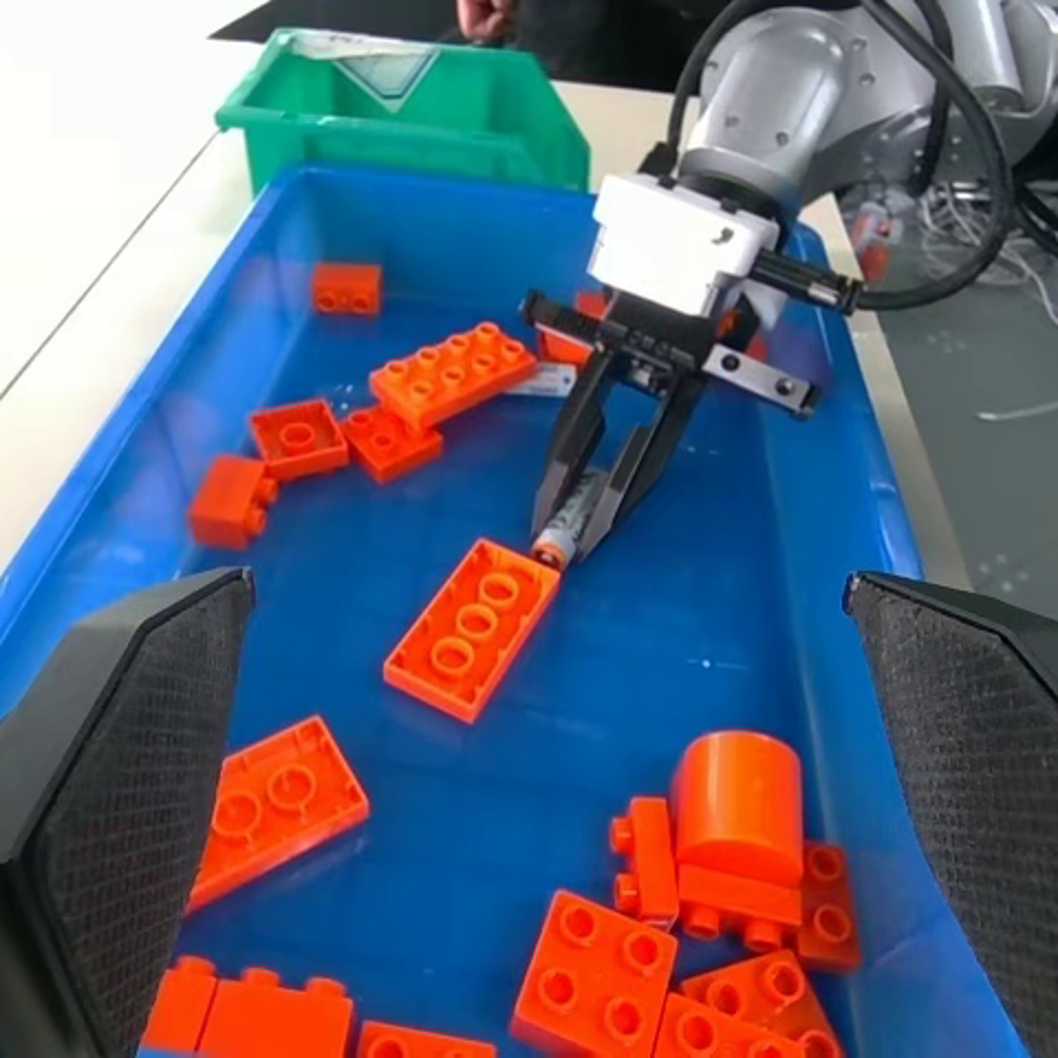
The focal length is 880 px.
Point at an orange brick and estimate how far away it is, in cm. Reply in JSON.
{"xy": [459, 649], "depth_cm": 25.1}
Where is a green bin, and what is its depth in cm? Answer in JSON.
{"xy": [327, 98], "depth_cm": 46.7}
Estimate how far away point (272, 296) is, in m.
0.345
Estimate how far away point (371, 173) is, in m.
0.368
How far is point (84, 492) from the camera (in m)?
0.226
